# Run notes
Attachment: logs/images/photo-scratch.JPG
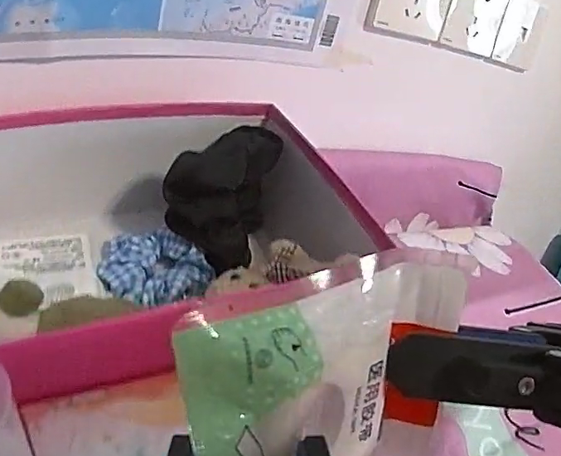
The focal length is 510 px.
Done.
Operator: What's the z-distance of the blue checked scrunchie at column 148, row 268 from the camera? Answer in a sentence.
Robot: From where the picture was taken, the blue checked scrunchie at column 148, row 268 is about 31.1 centimeters away.
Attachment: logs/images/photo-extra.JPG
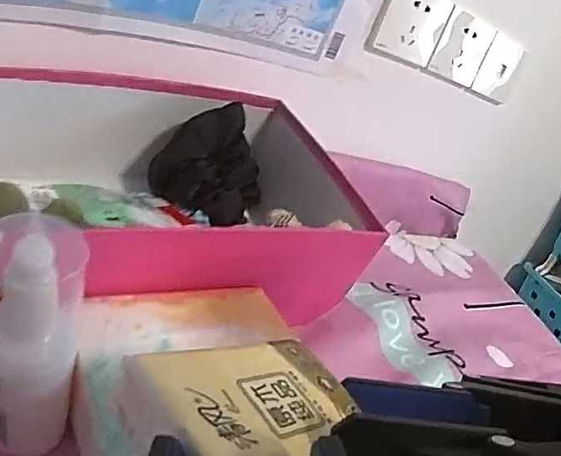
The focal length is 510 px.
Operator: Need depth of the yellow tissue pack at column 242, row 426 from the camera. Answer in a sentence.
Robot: The estimated depth of the yellow tissue pack at column 242, row 426 from the camera is 10.3 centimeters.
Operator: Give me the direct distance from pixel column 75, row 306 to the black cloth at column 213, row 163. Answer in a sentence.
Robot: The vector from pixel column 75, row 306 to the black cloth at column 213, row 163 has a length of 22.0 centimeters.
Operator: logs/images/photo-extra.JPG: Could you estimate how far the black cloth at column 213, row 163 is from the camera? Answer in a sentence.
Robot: Looking through the camera, the black cloth at column 213, row 163 is about 38.4 centimeters away.
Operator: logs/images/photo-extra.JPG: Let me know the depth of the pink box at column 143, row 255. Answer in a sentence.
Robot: The distance between the lens and the pink box at column 143, row 255 is 23.1 centimeters.
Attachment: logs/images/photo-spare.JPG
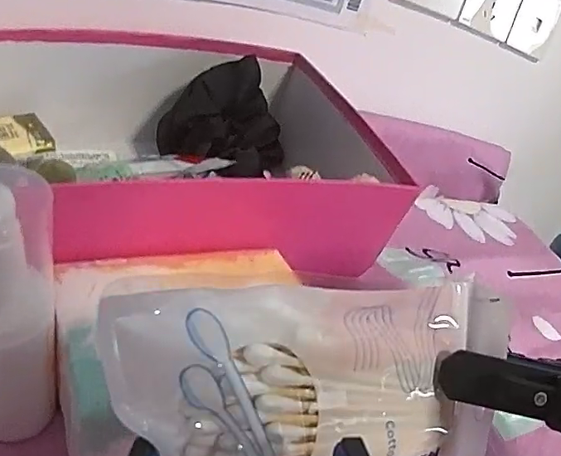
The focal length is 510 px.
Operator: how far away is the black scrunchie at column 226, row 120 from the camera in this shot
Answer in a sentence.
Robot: The black scrunchie at column 226, row 120 appears at a camera distance of 35.1 centimeters.
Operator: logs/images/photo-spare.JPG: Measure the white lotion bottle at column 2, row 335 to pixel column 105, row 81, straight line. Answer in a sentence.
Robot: The distance from the white lotion bottle at column 2, row 335 to pixel column 105, row 81 is 23.6 centimeters.
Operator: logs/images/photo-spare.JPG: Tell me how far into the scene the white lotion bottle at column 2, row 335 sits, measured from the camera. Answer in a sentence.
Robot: The white lotion bottle at column 2, row 335 is at a depth of 14.4 centimeters.
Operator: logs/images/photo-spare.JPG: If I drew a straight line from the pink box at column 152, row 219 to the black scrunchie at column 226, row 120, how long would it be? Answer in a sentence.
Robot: The distance separating the pink box at column 152, row 219 and the black scrunchie at column 226, row 120 is roughly 16.0 centimeters.
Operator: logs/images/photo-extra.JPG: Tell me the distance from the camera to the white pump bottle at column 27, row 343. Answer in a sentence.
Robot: The distance from the camera to the white pump bottle at column 27, row 343 comes out to 16.0 centimeters.
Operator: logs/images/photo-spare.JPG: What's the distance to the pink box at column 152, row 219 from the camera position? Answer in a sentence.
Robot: The pink box at column 152, row 219 lies at roughly 20.9 centimeters from the camera.
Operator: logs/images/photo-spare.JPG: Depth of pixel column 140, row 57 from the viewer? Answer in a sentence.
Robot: From the look of it, pixel column 140, row 57 is 33.5 centimeters from the camera.
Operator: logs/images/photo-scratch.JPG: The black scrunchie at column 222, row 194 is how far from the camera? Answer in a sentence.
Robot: The black scrunchie at column 222, row 194 is at a depth of 31.8 centimeters.
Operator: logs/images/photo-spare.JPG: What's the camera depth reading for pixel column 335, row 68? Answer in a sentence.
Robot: The camera sees pixel column 335, row 68 at a depth of 45.8 centimeters.
